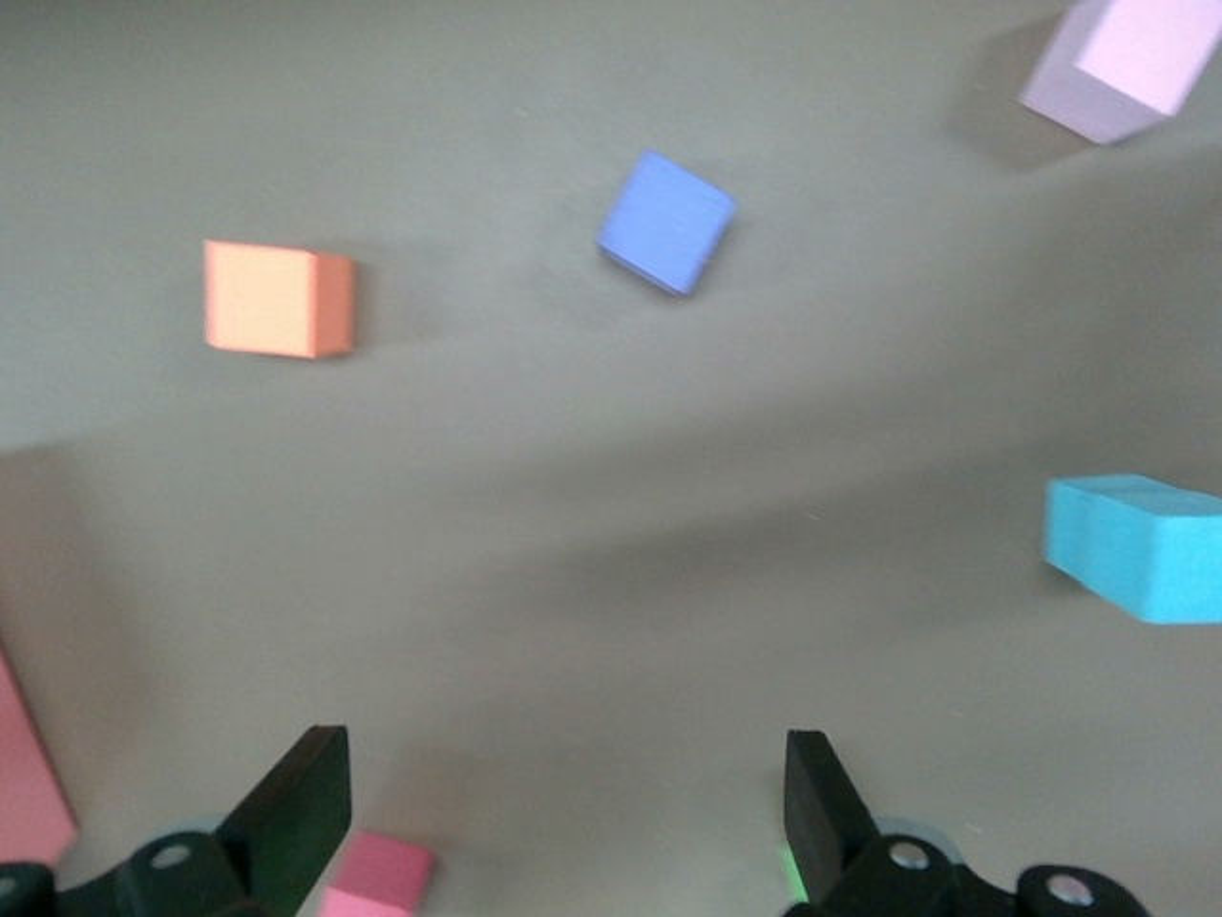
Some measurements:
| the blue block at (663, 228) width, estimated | 5.9cm |
